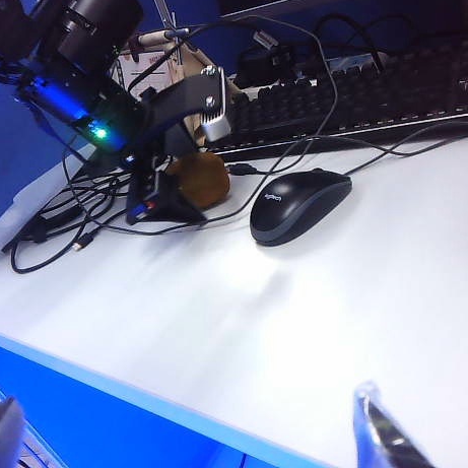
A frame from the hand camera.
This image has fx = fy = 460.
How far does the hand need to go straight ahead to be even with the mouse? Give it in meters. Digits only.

0.286

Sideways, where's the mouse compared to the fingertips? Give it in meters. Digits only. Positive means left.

-0.059

